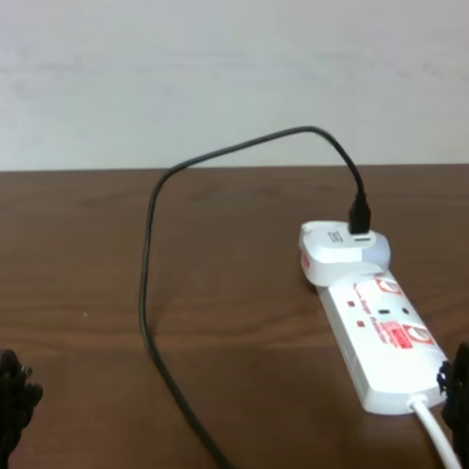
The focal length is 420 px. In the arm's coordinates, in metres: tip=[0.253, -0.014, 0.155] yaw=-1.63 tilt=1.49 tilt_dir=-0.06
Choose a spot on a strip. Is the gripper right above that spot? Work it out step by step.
Strip: at (388, 331)
Where the gripper would land: below the image
Error right in the image ≈ 0.111 m
Error up in the image ≈ 0.160 m
Image right, in the arm's axes = (cos(yaw), sin(yaw)) = (cos(-1.63), sin(-1.63)) = (-0.059, -0.998)
Image up, in the arm's axes = (-sin(yaw), cos(yaw)) = (0.998, -0.059)
Move = error right * image right + error up * image up = 0.111 * (-0.059, -0.998) + 0.160 * (0.998, -0.059) = (0.153, -0.120) m
Target = tip + move = (0.253, -0.014) + (0.153, -0.120) = (0.406, -0.134) m
Distance to move = sqrt(0.153^2 + (-0.120)^2) = 0.194 m
Lined up (within 0.02 m)? 0.194 >= 0.02, so no
